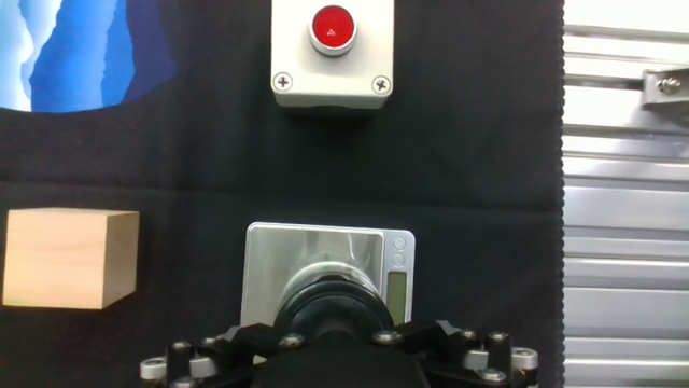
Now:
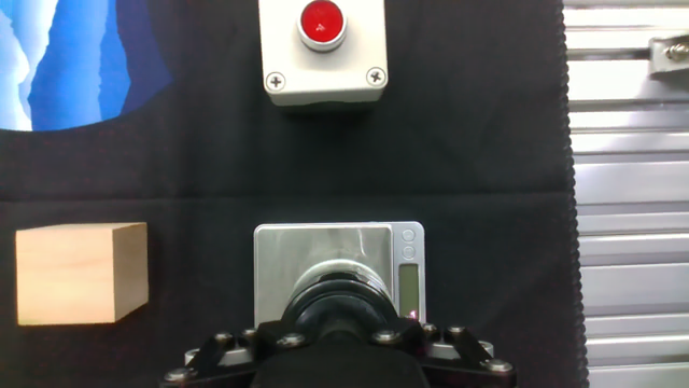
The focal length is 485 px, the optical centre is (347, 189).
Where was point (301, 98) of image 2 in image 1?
[306, 100]
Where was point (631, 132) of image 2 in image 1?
[620, 158]
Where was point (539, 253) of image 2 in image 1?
[525, 270]
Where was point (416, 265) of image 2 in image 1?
[404, 274]
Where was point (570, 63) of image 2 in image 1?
[566, 87]
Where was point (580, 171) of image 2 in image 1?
[570, 194]
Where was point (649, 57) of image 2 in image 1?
[642, 88]
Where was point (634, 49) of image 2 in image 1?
[628, 79]
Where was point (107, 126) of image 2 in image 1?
[107, 113]
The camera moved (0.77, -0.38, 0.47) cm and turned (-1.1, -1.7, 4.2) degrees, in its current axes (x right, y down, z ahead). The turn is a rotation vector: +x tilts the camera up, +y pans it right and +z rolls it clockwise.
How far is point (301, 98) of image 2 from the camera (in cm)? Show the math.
Same point in image 1: (306, 100)
Lens distortion: small
Without the rotation = (306, 100) rotated by (1.1, 1.7, -4.2) degrees = (314, 93)
Shift in x = 314 - 301 = 13 px
Pixels from centre = 314 - 347 = -33 px
Depth = (focal length * move right - pixels from centre * move ahead) / shift = (485 * 0.77 - (-33) * 0.47) / 13 = (373.45 - (-15.51)) / 13 = 388.96 / 13 = 29.9 cm
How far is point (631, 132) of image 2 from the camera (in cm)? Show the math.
Same point in image 1: (620, 158)
Lens distortion: small
Without the rotation = (620, 158) rotated by (1.1, 1.7, -4.2) degrees = (636, 127)
Shift in x = 636 - 631 = 5 px, too small to triangulate
Depth by eye: about 38.4 cm
